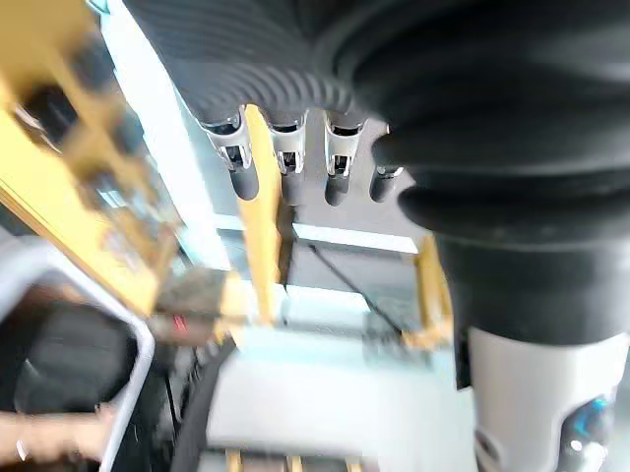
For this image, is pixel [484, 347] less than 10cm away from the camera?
Yes.

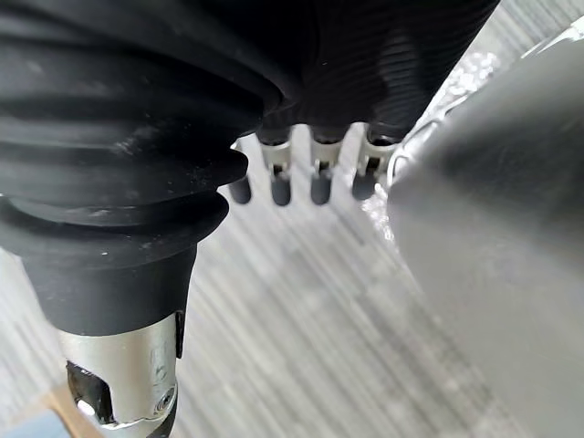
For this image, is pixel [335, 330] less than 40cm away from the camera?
No.

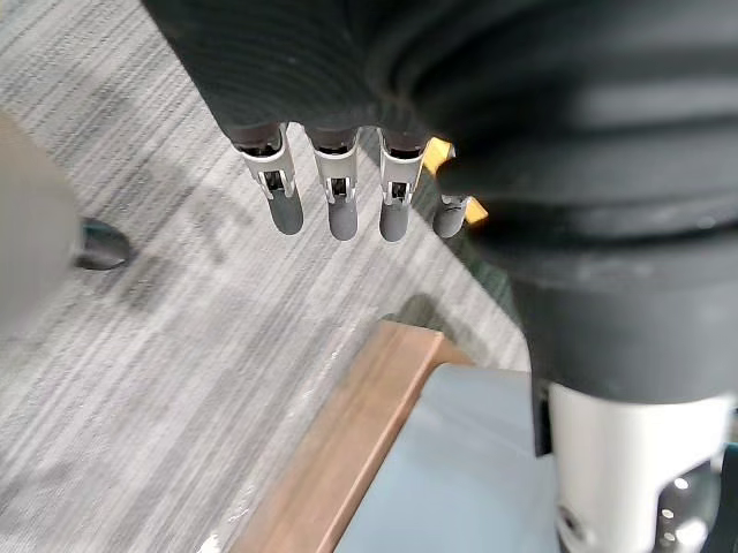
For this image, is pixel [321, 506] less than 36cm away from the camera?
No.

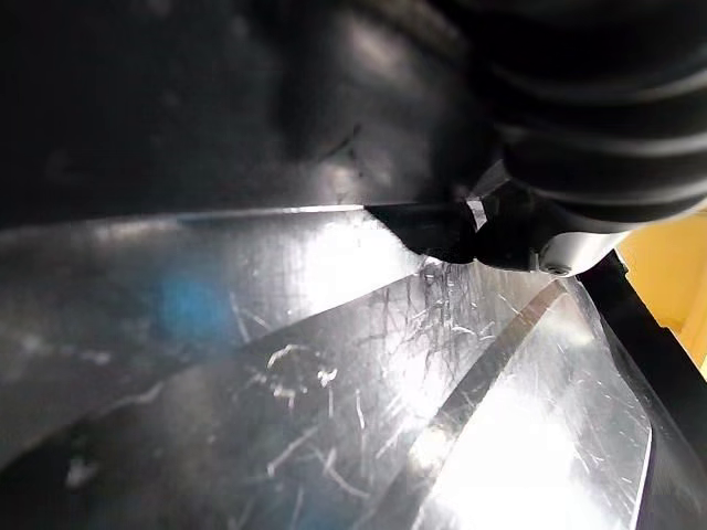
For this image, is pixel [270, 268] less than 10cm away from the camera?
Yes.

